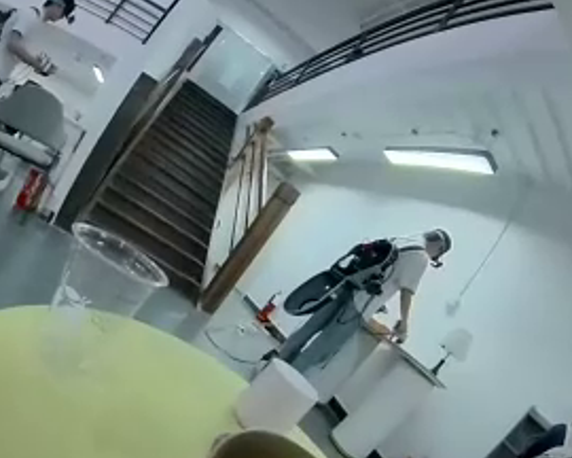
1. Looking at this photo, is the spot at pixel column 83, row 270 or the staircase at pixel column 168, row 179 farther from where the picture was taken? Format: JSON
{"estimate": "staircase at pixel column 168, row 179"}
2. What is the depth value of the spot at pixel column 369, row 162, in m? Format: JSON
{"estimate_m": 4.49}
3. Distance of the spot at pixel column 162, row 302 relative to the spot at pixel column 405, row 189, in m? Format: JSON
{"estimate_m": 2.89}
